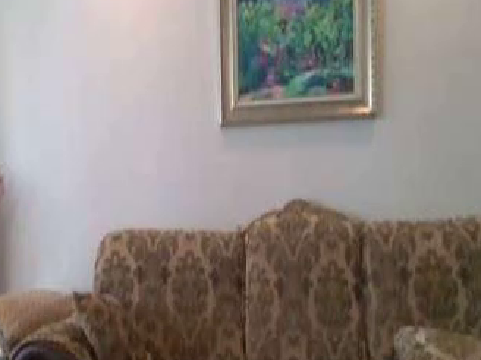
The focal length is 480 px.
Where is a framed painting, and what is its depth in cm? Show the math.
Location: (298, 35)
Endpoints: (220, 43), (375, 32)
Apparent size = sqrt((375 - 220)^2 + (43 - 32)^2) = 155 px
Physical size ≈ 77.8 cm
Depth = focal length * physical size / apparent size = 480 * 77.8 / 155 = 240.9 cm
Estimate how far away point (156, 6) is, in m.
2.569
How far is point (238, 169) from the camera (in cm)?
251.6
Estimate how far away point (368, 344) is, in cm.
206.3
